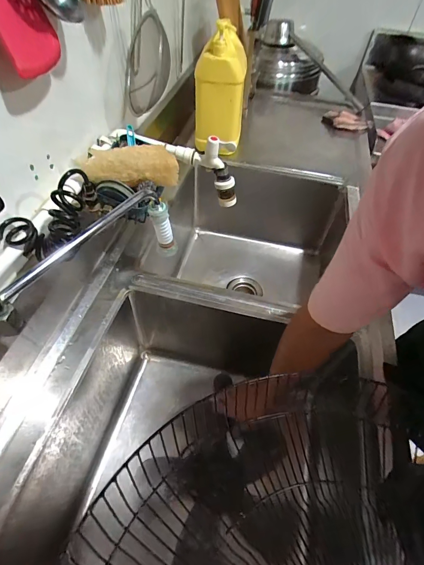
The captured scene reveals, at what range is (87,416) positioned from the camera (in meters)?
0.59

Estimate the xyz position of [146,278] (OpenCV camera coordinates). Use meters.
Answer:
(-0.133, -0.008, 0.646)

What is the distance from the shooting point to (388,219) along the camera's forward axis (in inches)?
10.81

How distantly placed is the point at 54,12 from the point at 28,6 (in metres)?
0.03

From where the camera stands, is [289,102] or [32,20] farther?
[289,102]

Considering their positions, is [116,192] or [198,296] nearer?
[116,192]

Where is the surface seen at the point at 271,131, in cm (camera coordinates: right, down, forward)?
(23.2, -58.5, 123.1)

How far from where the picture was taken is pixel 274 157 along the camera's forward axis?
977mm

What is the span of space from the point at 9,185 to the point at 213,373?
576 mm

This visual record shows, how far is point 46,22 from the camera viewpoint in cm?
41.9

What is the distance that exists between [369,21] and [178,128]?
3.142 ft

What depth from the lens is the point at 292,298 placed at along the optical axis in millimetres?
1007

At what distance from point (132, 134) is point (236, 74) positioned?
0.34 m

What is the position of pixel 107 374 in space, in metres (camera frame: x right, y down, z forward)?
(-0.211, 0.185, 0.643)

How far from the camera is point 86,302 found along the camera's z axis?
2.000 feet

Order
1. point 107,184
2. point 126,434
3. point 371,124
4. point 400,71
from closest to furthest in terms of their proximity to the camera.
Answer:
1. point 107,184
2. point 126,434
3. point 371,124
4. point 400,71

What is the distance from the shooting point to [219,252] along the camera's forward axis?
41.32 inches

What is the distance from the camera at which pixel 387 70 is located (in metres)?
1.25

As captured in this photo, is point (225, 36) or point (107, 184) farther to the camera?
point (225, 36)

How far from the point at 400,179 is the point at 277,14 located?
1.24 metres

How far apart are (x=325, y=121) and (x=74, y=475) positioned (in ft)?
3.82

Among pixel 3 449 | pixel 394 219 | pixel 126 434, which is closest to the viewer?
pixel 394 219

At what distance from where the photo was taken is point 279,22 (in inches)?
46.95
